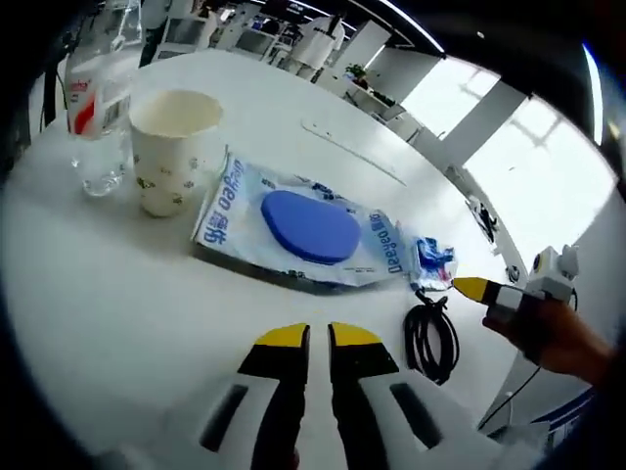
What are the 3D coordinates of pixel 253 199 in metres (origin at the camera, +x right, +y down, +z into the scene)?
(-0.059, -0.031, 0.178)

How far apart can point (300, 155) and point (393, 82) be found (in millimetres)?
5437

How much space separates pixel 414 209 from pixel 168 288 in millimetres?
436

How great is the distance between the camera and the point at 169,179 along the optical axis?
0.099 m

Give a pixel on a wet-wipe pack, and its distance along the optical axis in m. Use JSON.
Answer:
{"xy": [298, 230], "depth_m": 0.181}

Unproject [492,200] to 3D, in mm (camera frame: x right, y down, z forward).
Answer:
(2100, -405, 1829)

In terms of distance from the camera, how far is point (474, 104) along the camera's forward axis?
2.092 metres

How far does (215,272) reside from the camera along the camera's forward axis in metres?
0.132

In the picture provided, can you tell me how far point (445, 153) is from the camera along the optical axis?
4.865ft

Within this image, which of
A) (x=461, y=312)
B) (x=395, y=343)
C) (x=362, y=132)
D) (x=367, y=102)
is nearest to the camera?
(x=395, y=343)

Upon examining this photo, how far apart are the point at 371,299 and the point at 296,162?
197 millimetres

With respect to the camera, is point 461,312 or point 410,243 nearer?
point 410,243

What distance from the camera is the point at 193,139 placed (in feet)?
0.285

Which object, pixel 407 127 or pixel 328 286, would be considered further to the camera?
pixel 407 127

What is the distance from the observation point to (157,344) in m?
0.082

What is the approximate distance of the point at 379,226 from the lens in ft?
0.815

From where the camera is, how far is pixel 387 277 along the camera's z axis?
0.665ft

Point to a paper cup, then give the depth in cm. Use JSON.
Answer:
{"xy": [174, 148], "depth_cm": 8.2}

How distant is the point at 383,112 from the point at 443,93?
1443 mm

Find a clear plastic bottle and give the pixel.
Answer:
[99, 98]

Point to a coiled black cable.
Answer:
[432,338]
